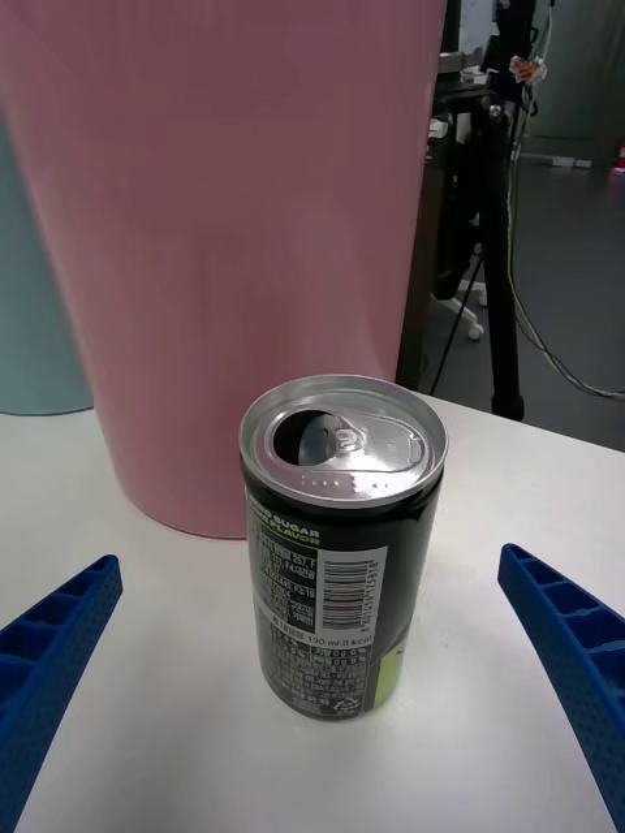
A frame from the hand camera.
1. Verify: width of the aluminum can seen at (341, 542) > 3 inches?
no
2. I'd like to know the distance between the aluminum can seen at (341, 542) and the pink bin seen at (222, 249). Measure in inches. A rough figure will do.
They're about 4 inches apart.
3. I'm trying to figure out if the pink bin seen at (222, 249) or the aluminum can seen at (341, 542) is closer to the camera. Which?
Closer: the aluminum can
